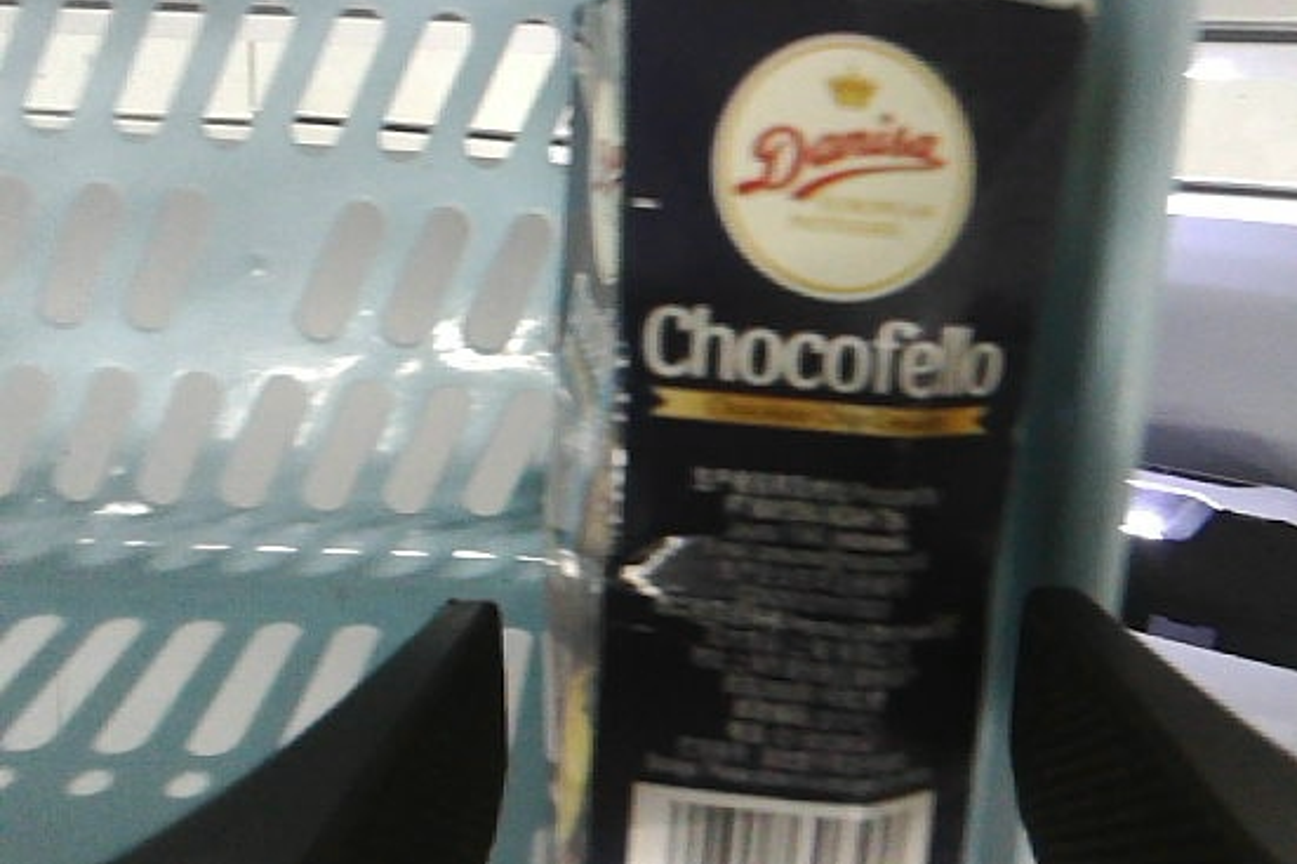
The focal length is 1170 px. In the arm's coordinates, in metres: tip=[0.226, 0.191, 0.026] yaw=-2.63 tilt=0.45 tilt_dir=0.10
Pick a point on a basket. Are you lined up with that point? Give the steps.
Basket: pixel (285, 121)
Spot straight below the gripper: (759, 681)
Gap right in the image ≈ -0.137 m
Gap up in the image ≈ 0.059 m
Image right, in the arm's axes = (cos(yaw), sin(yaw)) = (cos(-2.63), sin(-2.63)) = (-0.872, -0.490)
Image up, in the arm's axes = (-sin(yaw), cos(yaw)) = (0.490, -0.872)
Move = gap right · image right + gap up · image up = -0.137 · (-0.872, -0.490) + 0.059 · (0.490, -0.872) = (0.148, 0.016) m
New position = tip + move = (0.226, 0.191) + (0.148, 0.016) = (0.374, 0.207) m
Length of the move = √(0.148² + 0.016²) = 0.149 m
Lined up (within 0.02 m)? 0.149 ≥ 0.02, so no
